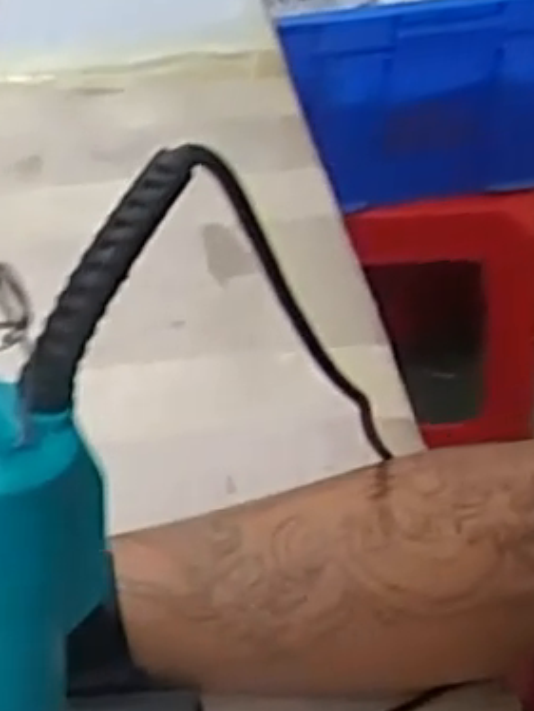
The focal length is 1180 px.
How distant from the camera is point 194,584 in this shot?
17.93 inches

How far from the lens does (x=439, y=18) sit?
1.05 metres

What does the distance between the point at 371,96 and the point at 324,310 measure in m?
0.47

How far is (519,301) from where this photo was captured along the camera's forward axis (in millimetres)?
1296

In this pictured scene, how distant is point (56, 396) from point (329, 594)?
240mm

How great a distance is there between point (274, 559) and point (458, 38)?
72.6 cm

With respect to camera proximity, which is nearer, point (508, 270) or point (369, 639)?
point (369, 639)

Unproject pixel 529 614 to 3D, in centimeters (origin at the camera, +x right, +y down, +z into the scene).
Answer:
(9.7, 9.7, 46.3)

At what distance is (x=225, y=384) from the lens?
616 mm

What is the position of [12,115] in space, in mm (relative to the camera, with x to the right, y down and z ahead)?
(-170, -161, 776)

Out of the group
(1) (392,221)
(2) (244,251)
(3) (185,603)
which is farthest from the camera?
(1) (392,221)

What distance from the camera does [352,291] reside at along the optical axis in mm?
664

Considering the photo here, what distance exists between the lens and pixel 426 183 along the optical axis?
1.18 meters

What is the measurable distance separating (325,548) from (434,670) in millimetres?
63

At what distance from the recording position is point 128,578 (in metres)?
0.45

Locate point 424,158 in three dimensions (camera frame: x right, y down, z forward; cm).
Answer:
(15.2, -19.1, 115.5)

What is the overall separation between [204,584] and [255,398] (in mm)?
174

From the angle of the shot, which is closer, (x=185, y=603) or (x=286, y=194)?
(x=185, y=603)

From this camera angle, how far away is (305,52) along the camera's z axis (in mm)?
1033

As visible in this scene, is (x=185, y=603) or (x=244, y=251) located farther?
(x=244, y=251)

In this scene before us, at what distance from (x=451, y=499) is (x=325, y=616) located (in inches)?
2.58

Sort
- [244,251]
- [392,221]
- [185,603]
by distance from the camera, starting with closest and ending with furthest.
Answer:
[185,603]
[244,251]
[392,221]

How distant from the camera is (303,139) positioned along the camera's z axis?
787mm
